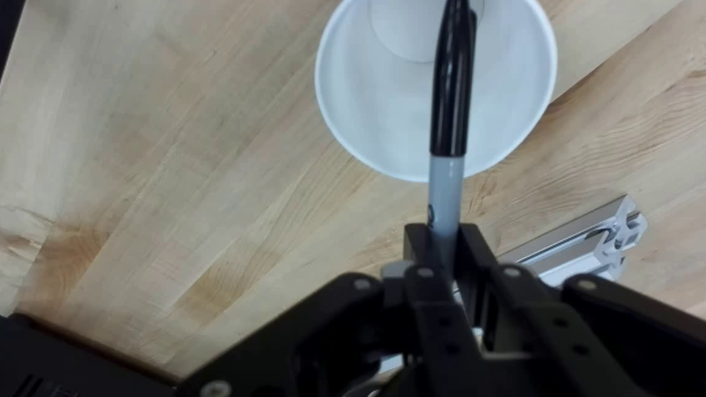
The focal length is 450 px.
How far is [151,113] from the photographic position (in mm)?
318

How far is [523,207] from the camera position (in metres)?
0.340

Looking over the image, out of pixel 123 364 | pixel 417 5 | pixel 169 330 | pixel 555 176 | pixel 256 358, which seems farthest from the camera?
pixel 123 364

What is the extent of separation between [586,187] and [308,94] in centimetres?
20.7

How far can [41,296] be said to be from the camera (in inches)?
18.63

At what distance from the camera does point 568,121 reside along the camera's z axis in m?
0.291

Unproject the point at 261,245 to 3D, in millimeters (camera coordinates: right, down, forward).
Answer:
(-80, 41, 393)

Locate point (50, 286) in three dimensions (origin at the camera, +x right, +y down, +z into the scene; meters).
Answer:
(-0.305, 0.089, 0.461)

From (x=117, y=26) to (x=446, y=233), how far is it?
24.3 cm

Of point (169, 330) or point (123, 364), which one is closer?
point (169, 330)

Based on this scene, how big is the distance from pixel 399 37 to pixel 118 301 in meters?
0.388

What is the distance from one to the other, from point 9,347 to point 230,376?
1.683ft

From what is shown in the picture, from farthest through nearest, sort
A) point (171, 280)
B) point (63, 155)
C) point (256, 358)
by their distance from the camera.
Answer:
1. point (171, 280)
2. point (63, 155)
3. point (256, 358)

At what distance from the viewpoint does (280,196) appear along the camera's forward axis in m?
0.355

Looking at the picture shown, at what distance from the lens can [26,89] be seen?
315 mm

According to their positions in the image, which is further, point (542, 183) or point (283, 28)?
point (542, 183)

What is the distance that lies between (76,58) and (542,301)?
314 millimetres

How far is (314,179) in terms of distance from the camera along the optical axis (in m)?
0.341

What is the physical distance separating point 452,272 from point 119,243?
1.136 feet

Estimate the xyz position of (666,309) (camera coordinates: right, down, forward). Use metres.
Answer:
(0.077, 0.027, 0.109)

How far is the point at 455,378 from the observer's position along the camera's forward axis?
0.255 feet

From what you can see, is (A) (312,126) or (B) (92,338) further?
(B) (92,338)

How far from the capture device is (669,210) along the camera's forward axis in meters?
0.329
